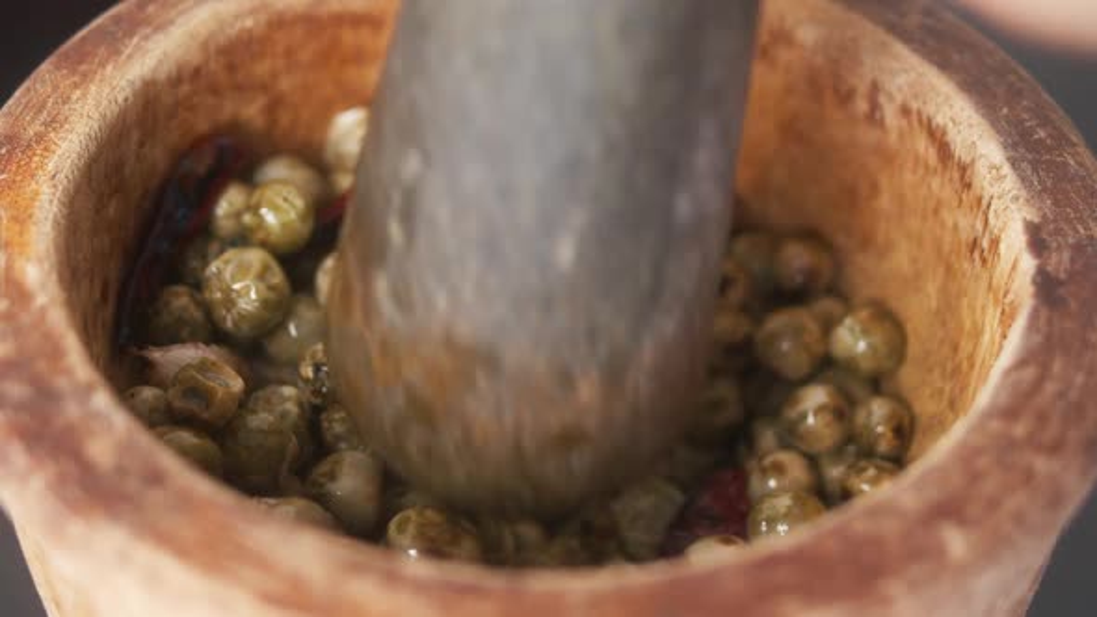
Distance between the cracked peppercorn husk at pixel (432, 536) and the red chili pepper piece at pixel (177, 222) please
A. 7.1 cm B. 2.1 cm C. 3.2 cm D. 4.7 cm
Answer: C
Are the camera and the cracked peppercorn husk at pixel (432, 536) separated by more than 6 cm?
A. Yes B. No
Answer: A
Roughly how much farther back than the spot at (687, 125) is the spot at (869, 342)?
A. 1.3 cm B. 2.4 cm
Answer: B
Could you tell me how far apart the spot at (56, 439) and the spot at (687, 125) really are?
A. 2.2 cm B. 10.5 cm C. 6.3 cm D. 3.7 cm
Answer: D
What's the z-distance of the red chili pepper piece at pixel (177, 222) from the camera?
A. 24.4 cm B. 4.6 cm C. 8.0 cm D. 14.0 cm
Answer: D
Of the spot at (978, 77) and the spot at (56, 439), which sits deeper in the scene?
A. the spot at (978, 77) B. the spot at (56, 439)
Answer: A
